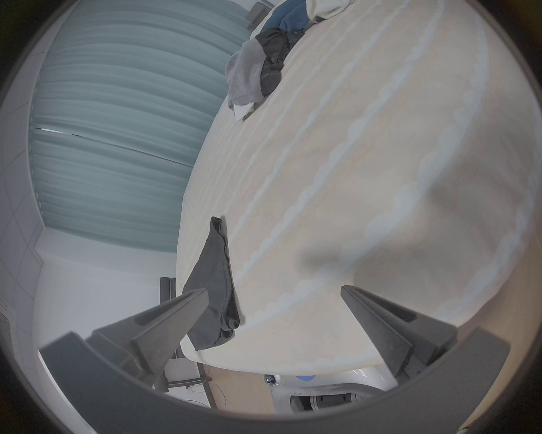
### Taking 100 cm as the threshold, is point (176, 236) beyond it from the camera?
yes

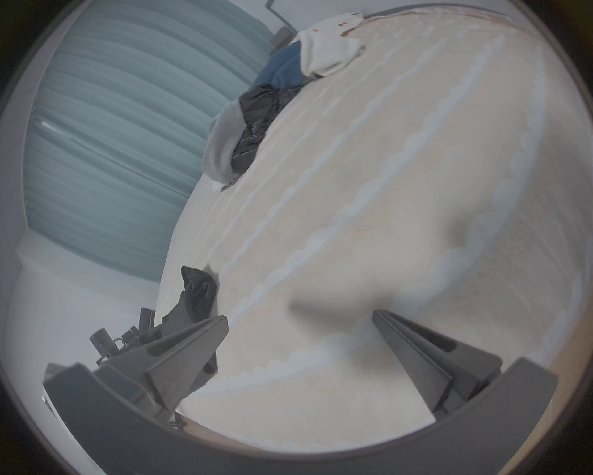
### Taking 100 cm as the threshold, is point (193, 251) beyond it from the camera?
no

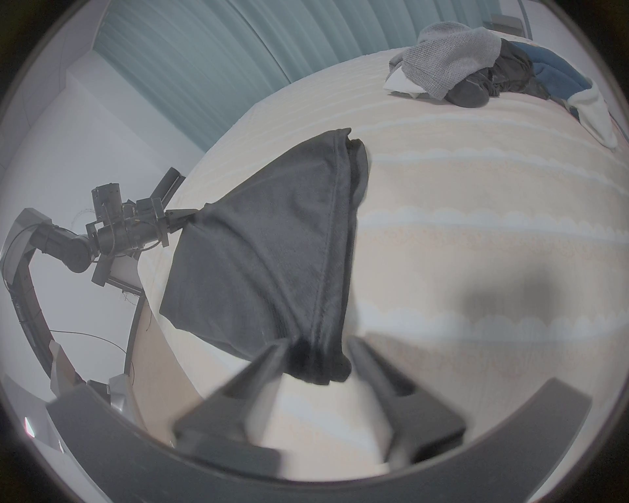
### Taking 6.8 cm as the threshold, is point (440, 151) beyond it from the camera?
yes

